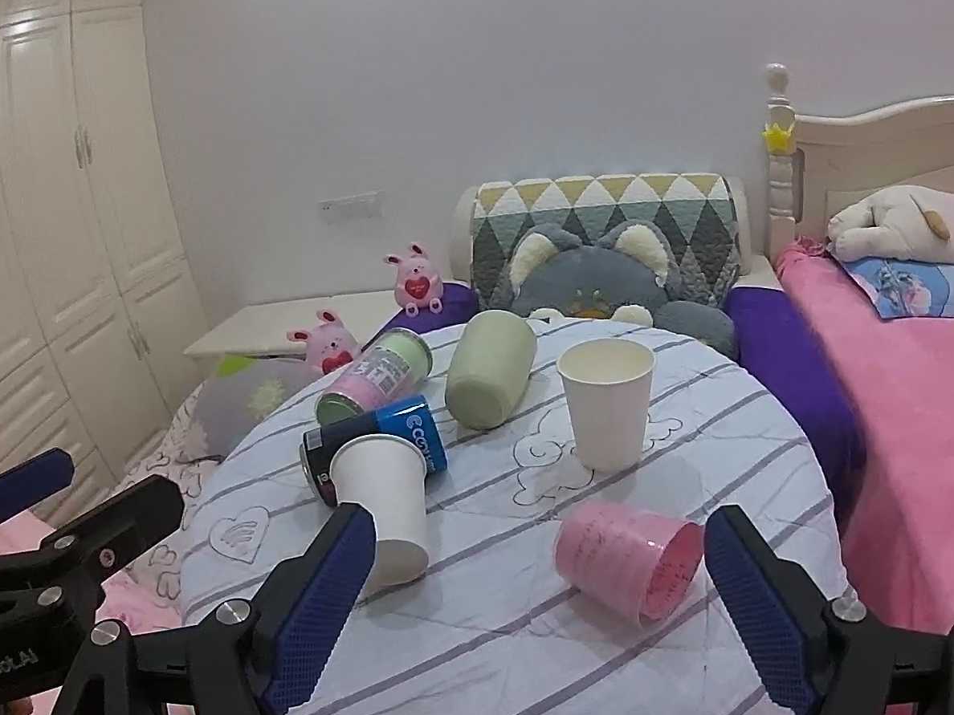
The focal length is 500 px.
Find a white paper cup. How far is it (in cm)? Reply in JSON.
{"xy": [615, 362], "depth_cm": 37.7}
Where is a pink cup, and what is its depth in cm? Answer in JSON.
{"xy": [637, 561], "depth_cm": 23.3}
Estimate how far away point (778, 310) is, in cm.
88.6
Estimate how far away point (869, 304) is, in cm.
85.9
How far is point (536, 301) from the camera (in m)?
1.06
